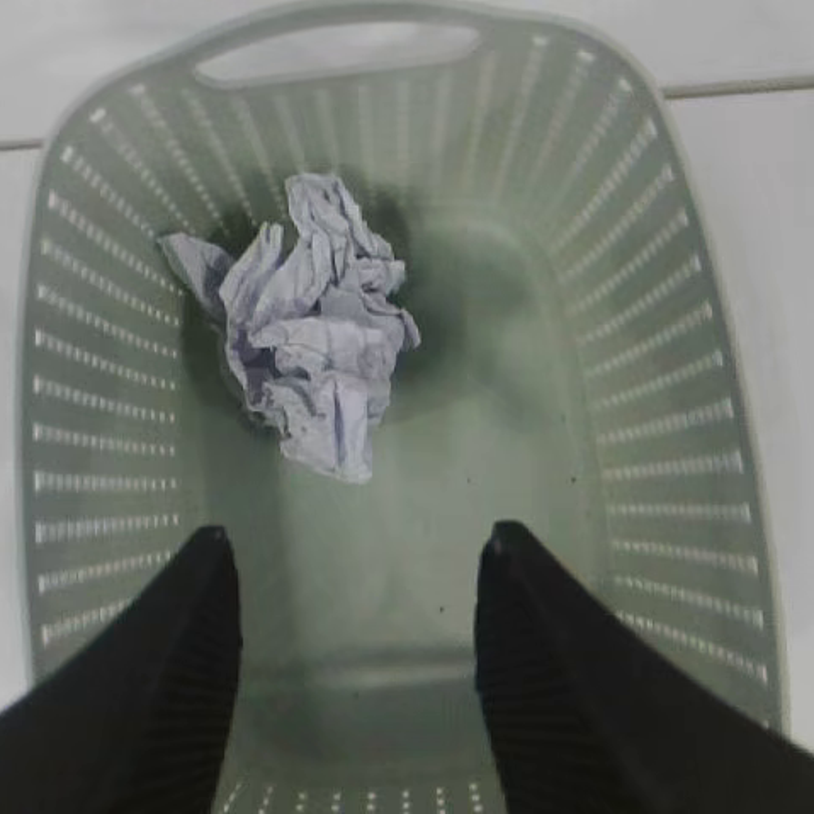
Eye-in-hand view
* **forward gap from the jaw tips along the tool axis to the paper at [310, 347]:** 9.7 cm
